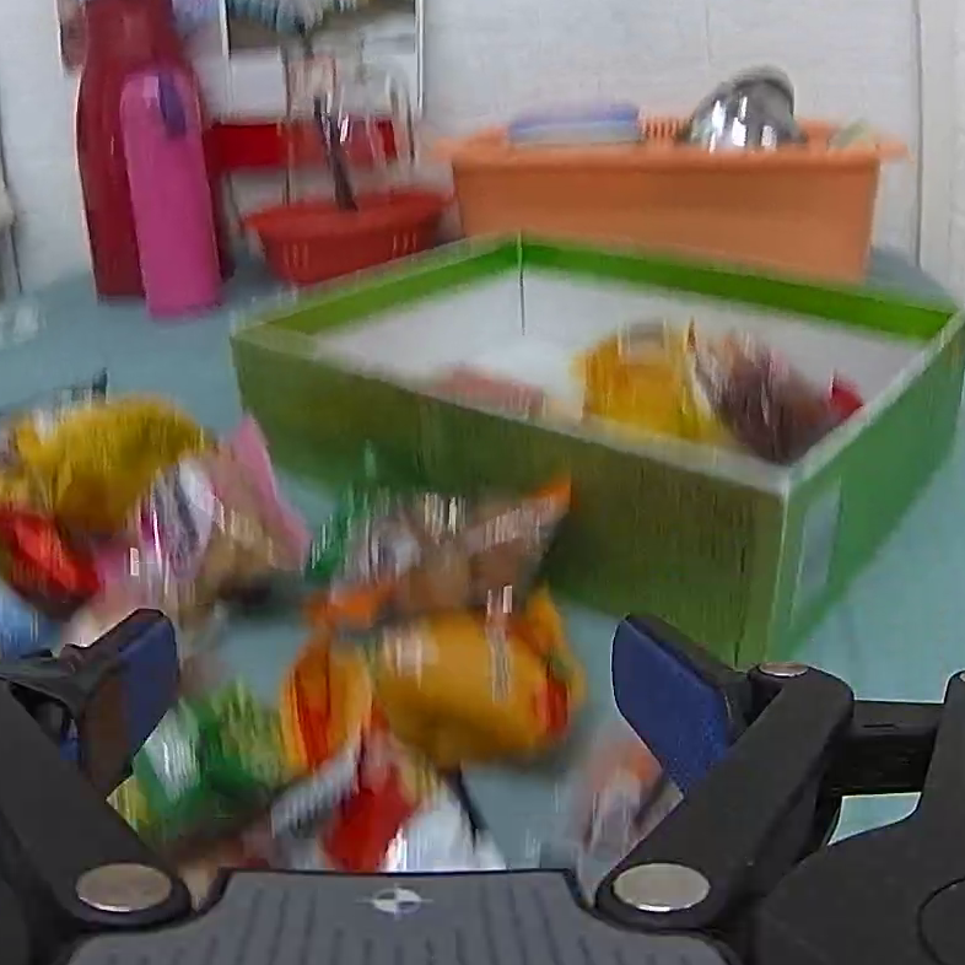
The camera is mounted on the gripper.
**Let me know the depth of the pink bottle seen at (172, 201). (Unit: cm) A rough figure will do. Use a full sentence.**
The camera sees the pink bottle seen at (172, 201) at a depth of 69 centimeters.

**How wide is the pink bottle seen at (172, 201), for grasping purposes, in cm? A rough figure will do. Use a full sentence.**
The breadth of the pink bottle seen at (172, 201) is about 6 centimeters.

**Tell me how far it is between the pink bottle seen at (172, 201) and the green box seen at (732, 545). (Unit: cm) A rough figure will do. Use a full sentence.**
The Euclidean distance from the pink bottle seen at (172, 201) to the green box seen at (732, 545) measures 55 centimeters.

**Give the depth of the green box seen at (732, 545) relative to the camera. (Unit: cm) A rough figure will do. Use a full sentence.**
Along the camera's viewing axis, the green box seen at (732, 545) is 24 centimeters out.

